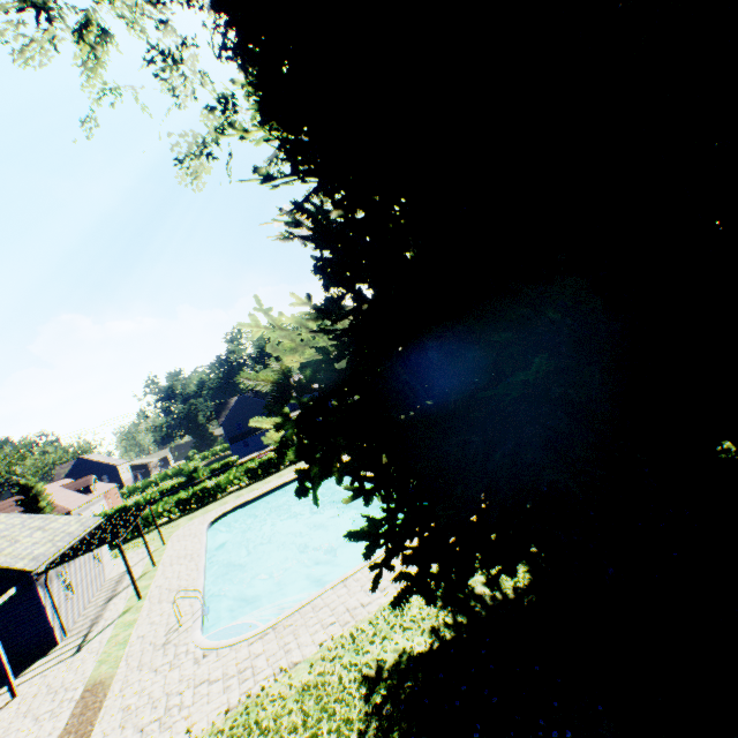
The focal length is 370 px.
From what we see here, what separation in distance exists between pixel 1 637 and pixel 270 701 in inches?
600

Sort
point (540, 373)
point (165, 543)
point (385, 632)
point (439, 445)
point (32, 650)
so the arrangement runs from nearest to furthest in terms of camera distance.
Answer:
point (540, 373)
point (439, 445)
point (385, 632)
point (32, 650)
point (165, 543)

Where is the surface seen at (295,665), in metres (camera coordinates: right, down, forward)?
(-1.81, 7.36, 9.14)

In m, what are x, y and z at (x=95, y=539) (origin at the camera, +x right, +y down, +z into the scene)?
(-14.66, 9.10, 19.75)

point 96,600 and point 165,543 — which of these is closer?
point 96,600

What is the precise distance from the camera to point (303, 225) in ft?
26.4

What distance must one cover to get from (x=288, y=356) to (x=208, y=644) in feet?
32.2

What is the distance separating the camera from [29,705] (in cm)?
1210

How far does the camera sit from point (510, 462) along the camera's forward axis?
4773mm

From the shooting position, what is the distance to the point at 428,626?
8.73 meters

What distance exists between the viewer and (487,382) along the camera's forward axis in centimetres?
652

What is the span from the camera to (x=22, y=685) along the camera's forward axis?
44.7 ft

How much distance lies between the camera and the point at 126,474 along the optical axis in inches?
3120

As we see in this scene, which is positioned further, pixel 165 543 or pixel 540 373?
pixel 165 543

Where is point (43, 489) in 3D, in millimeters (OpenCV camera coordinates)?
(-39064, 14450, 44250)

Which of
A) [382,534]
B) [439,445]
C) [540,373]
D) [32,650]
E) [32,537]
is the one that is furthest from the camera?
[32,537]

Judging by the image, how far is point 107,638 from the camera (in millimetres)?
14750

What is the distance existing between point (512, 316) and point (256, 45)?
282 inches

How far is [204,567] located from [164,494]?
3576cm

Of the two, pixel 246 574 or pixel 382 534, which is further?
pixel 246 574

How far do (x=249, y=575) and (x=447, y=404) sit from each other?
21.6 meters

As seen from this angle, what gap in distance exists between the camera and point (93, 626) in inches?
647

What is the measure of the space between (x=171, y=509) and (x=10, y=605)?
757 inches
